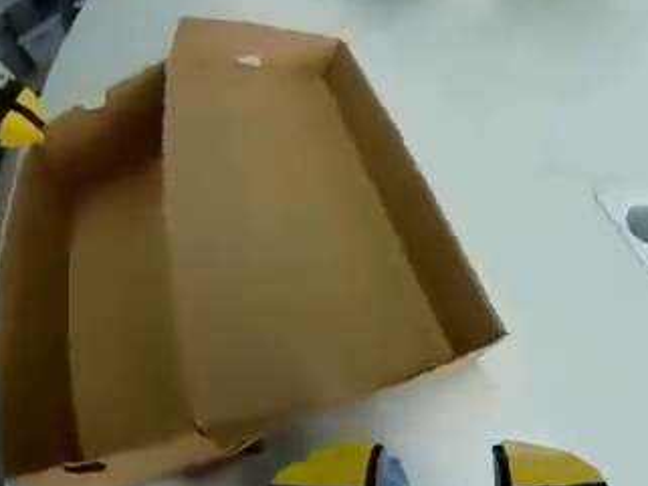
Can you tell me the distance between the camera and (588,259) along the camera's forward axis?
0.264 m

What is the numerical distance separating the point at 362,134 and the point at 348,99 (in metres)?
0.042

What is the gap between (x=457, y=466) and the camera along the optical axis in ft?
0.701

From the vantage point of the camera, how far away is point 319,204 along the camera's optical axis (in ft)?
0.932

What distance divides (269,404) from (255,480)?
0.087m

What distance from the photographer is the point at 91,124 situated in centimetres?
33.7

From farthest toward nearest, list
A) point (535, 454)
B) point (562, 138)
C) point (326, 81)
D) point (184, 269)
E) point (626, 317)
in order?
point (326, 81)
point (562, 138)
point (626, 317)
point (184, 269)
point (535, 454)

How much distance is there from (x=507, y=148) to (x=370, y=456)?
0.997ft

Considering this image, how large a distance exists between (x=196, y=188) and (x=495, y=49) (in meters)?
0.354

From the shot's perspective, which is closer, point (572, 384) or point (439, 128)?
point (572, 384)

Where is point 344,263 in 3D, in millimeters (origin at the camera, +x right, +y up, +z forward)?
(12, -12, 262)

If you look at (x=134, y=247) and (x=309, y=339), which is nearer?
(x=309, y=339)

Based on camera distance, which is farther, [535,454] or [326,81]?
[326,81]

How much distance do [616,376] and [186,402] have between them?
28.6cm

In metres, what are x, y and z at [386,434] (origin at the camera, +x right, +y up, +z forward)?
(0.033, -0.114, 0.233)

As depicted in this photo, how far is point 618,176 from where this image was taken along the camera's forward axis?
0.975ft

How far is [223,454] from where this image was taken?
241 millimetres

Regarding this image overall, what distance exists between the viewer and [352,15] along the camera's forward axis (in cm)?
48.2

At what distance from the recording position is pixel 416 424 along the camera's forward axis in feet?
0.761

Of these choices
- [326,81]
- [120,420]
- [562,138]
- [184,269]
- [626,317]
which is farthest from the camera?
[326,81]

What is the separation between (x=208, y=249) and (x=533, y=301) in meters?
0.208

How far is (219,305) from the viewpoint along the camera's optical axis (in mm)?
209

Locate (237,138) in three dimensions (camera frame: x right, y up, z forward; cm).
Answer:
(-6.4, 7.3, 29.2)
